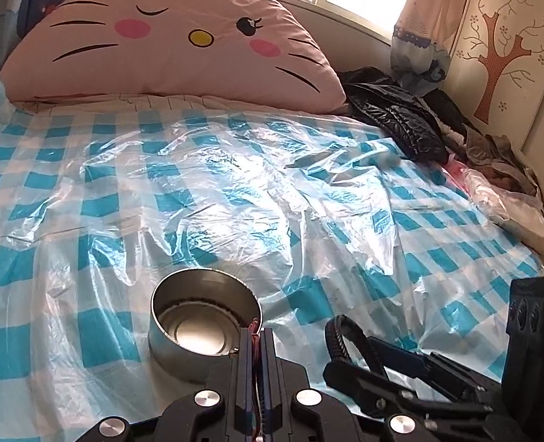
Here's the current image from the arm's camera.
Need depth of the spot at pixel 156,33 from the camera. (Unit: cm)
68.7 centimetres
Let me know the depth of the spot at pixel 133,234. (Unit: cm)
34.0 centimetres
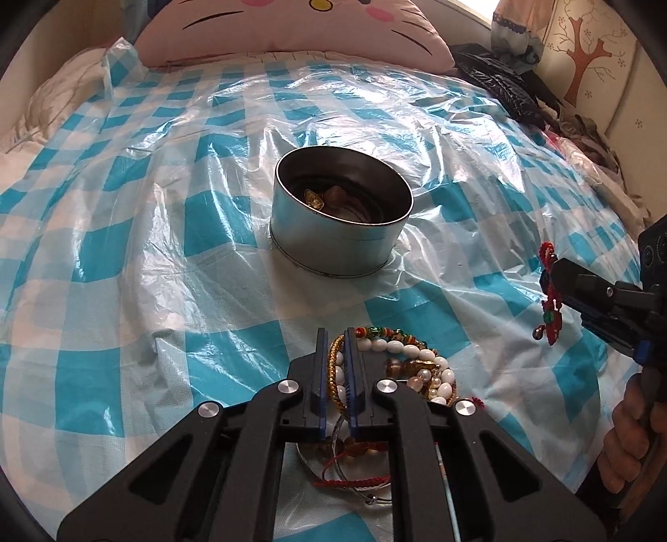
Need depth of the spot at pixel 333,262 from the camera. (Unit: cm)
16.2 centimetres
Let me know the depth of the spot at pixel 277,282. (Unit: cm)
15.7 centimetres
